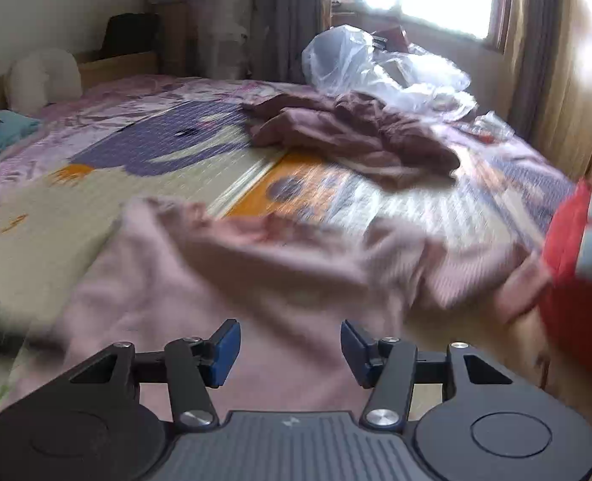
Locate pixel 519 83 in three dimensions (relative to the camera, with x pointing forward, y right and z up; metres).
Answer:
(1.351, 1.318, 0.936)

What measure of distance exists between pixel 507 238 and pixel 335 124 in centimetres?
35.0

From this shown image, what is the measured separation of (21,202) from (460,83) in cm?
158.4

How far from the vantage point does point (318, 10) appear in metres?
1.374

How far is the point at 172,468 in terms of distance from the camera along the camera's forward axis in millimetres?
40

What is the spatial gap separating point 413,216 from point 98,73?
5.128ft

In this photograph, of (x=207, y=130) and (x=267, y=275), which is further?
(x=207, y=130)

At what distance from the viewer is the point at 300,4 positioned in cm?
135.5

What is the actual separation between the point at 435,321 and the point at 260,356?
14.5 centimetres

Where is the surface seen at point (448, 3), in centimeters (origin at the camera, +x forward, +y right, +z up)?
(142.4, 98.4, 153.1)

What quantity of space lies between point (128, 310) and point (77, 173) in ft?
1.181

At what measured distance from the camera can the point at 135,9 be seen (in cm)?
130.5

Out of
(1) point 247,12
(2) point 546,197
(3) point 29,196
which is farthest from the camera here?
(1) point 247,12

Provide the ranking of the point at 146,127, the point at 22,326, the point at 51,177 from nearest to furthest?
the point at 22,326, the point at 51,177, the point at 146,127

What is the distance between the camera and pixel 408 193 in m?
0.435

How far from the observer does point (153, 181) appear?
1.360ft

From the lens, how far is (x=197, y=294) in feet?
0.811

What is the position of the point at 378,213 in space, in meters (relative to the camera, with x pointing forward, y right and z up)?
(0.384, 0.103, 0.034)

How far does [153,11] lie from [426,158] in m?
1.830

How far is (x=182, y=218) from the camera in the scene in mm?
306

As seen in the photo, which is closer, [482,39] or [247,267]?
[247,267]

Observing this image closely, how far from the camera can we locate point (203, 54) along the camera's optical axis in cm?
144.0

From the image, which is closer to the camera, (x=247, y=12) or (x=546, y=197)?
(x=546, y=197)
